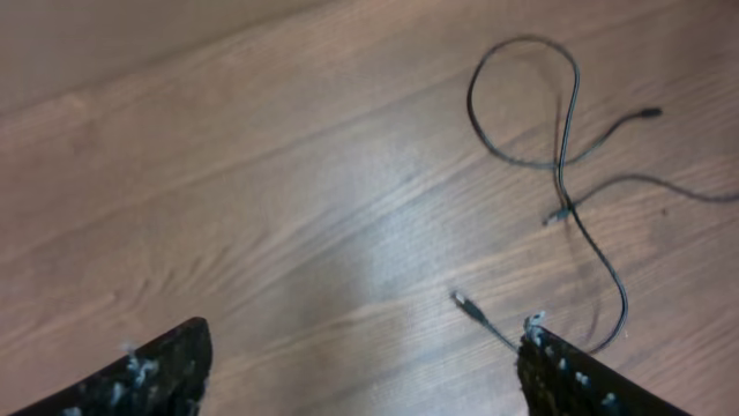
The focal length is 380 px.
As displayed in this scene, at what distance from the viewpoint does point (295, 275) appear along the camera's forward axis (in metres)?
0.426

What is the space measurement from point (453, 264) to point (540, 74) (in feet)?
0.873

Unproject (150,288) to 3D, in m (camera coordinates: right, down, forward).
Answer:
(-0.249, 0.090, 0.422)

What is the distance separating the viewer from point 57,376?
0.404 metres

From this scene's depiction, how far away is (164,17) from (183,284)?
340 millimetres

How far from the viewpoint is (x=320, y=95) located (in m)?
0.465

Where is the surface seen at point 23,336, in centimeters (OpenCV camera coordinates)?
(-38.4, 14.2, 41.1)

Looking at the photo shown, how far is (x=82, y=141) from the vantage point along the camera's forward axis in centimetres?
45.2

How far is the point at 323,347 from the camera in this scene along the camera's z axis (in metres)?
0.412

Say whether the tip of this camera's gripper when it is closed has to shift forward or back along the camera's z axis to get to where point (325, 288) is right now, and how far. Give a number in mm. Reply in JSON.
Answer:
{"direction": "forward", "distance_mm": 328}

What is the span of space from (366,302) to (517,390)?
19.0 centimetres

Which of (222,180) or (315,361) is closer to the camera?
(315,361)

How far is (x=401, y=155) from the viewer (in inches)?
17.80

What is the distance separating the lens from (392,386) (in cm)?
40.6

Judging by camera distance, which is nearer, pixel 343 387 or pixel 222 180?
pixel 343 387

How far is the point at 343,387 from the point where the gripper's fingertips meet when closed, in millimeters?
350

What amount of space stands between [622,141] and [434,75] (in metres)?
0.245

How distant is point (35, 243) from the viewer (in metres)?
0.430

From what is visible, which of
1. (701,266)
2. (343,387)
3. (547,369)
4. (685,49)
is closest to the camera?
(547,369)

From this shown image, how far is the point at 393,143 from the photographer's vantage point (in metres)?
0.455

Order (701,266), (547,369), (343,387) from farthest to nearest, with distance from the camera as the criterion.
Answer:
(701,266) > (343,387) > (547,369)

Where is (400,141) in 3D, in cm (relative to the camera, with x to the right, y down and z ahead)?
(3.5, -8.1, 45.5)

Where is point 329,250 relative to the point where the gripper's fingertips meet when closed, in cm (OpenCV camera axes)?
(-4.6, 1.4, 33.6)

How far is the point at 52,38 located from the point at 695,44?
82.1 cm

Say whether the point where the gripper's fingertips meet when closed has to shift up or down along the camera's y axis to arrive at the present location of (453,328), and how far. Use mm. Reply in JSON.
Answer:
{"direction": "down", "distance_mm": 100}

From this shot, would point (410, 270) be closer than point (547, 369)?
No

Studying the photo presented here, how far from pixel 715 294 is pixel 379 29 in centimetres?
50.9
